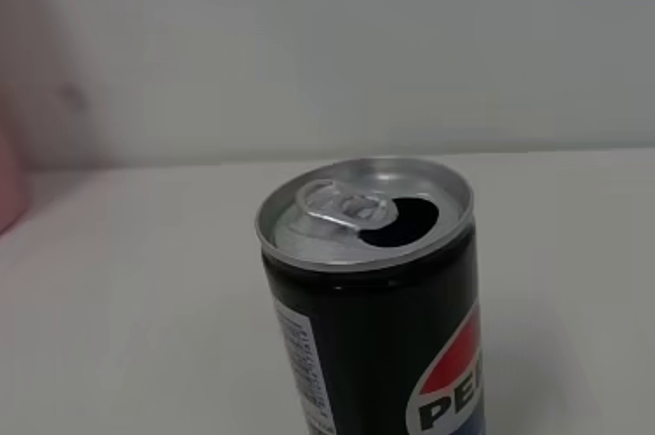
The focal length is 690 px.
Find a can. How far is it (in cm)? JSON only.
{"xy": [373, 291], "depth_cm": 14.8}
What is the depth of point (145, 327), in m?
0.309
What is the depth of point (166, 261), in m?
0.354
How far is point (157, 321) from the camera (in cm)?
31.2
